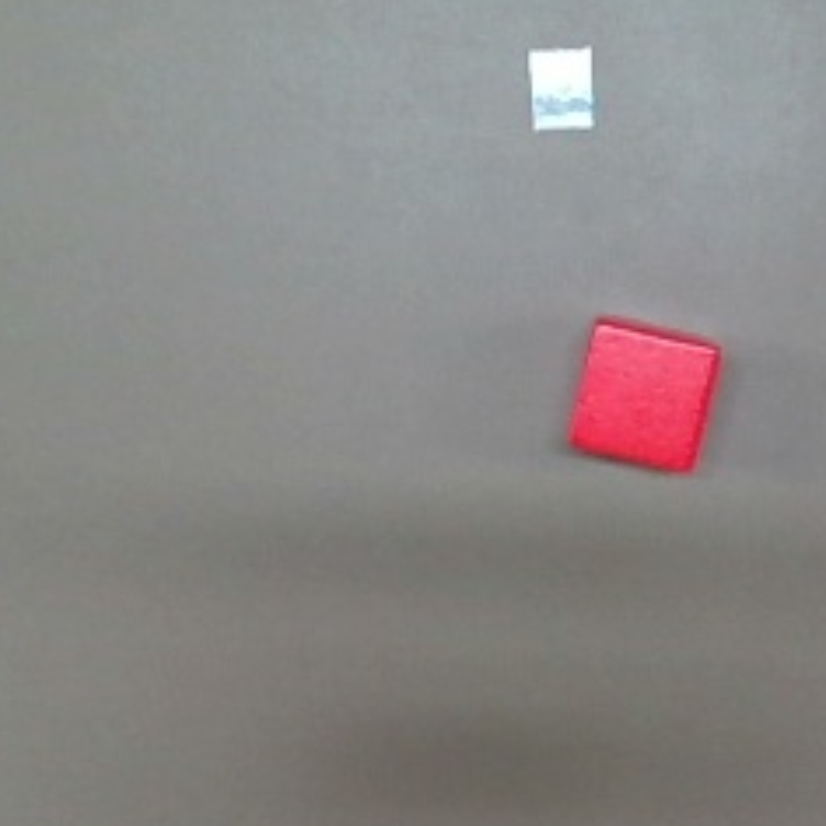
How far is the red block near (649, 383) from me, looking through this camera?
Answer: Seen from the camera, the red block near (649, 383) lies at a depth of 52.1 cm.
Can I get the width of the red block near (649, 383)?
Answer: To grasp the red block near (649, 383), the gripper must open about 5.0 cm.
